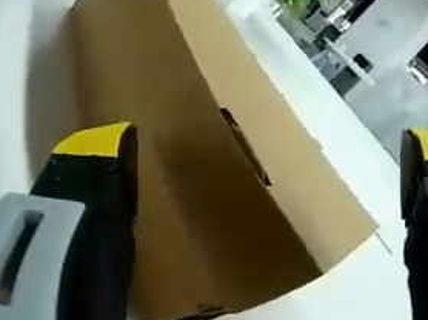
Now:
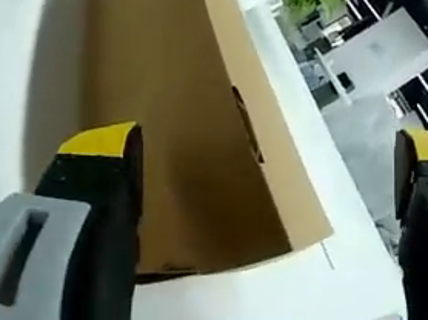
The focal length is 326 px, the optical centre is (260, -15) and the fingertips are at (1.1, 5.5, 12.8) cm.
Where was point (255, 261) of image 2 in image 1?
[287, 291]
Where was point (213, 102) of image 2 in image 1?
[204, 128]
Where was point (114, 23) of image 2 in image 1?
[99, 68]
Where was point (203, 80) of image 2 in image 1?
[191, 107]
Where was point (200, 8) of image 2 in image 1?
[176, 32]
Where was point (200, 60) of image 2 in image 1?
[184, 86]
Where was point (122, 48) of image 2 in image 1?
[111, 92]
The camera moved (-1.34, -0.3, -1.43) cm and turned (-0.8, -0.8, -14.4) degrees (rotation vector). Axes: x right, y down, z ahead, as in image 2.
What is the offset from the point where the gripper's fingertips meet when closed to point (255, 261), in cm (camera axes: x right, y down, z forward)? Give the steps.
Same point in image 1: (287, 291)
Lens distortion: too large to triangulate
Estimated depth: about 9.3 cm
Right of the camera: about -0.2 cm
Down from the camera: about 10.8 cm
From the fingertips = (right, down, depth) - fingertips = (-0.2, 10.8, 9.3) - (1.1, 5.5, 12.8) = (-1.3, 5.3, -3.5) cm
Would the fingertips close on that exact spot? no
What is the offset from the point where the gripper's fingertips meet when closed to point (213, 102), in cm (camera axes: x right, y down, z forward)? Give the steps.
Same point in image 1: (204, 128)
Lens distortion: too large to triangulate
Estimated depth: about 14.9 cm
Right of the camera: about -2.3 cm
Down from the camera: about 5.6 cm
From the fingertips = (right, down, depth) - fingertips = (-2.3, 5.6, 14.9) - (1.1, 5.5, 12.8) = (-3.4, 0.1, 2.1) cm
Would the fingertips close on that exact spot? no
